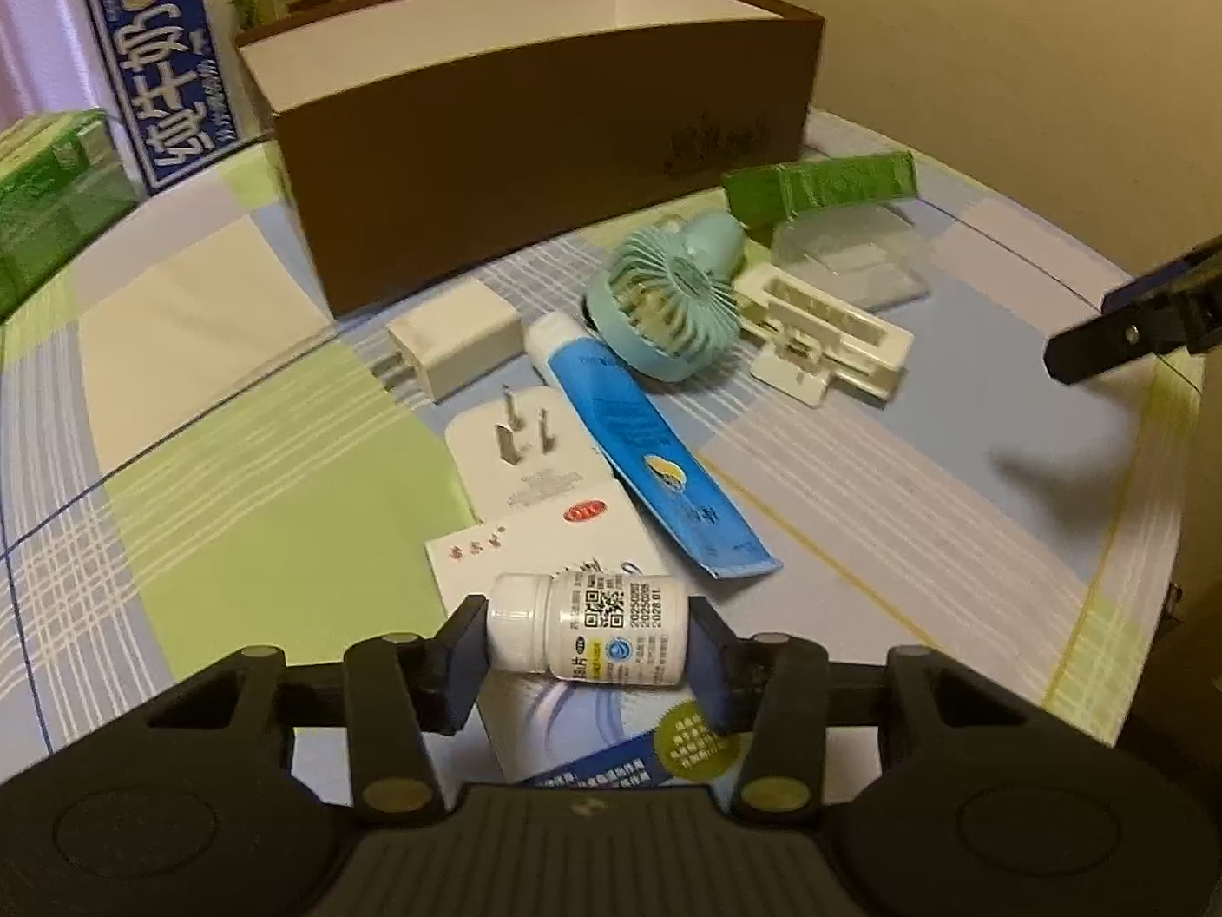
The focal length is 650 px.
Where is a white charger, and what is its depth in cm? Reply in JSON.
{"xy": [456, 333], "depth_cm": 27.3}
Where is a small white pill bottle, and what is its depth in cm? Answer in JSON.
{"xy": [588, 628], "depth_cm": 14.1}
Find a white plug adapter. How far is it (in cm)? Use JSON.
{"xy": [516, 456], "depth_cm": 22.4}
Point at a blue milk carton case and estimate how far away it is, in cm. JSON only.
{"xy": [162, 75], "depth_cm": 36.6}
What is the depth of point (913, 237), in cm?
36.6
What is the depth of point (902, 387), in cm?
28.2
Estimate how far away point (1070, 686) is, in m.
0.185
